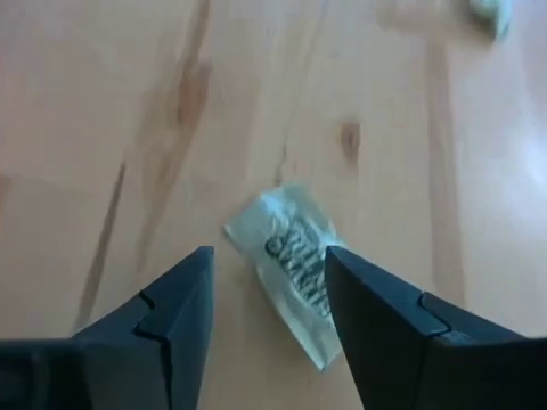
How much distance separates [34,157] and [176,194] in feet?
0.162

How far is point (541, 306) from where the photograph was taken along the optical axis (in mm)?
151

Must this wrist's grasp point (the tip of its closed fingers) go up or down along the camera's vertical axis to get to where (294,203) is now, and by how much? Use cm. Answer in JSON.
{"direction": "up", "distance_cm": 1.9}

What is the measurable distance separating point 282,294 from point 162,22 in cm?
12.1

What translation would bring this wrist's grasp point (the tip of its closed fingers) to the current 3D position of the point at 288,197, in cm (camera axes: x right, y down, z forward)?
(0.4, -2.1, 2.6)

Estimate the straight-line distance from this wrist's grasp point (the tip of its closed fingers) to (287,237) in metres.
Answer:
0.015

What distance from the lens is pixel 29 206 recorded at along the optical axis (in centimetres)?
11.4

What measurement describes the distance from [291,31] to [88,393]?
0.166 meters

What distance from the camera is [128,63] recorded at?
0.142 metres

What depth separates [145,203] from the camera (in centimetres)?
12.5

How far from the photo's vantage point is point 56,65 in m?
0.134

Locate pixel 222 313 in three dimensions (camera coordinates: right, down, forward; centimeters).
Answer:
(-1.7, 3.5, 11.9)

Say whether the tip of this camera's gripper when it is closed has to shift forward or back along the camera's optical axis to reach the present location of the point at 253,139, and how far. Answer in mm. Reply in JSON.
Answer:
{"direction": "forward", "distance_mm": 35}

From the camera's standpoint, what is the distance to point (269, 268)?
0.396ft

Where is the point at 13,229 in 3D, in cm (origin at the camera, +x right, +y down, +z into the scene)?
(-8.2, 0.8, 11.1)

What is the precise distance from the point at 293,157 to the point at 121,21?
9.1 cm

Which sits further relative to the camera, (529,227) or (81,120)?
(529,227)

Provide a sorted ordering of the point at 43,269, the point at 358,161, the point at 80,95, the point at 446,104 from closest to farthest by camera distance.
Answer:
1. the point at 43,269
2. the point at 80,95
3. the point at 358,161
4. the point at 446,104

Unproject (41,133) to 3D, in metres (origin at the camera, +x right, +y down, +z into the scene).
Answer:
(-0.081, -0.025, 0.123)

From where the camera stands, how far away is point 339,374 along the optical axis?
122mm

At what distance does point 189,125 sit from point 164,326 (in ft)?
0.306

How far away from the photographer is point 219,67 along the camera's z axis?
0.498 ft

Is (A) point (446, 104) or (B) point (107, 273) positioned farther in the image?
(A) point (446, 104)

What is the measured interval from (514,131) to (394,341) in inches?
6.10

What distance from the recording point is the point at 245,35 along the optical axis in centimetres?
16.1

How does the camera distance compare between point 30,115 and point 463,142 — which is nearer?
point 30,115

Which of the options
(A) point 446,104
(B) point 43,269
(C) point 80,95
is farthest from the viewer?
(A) point 446,104
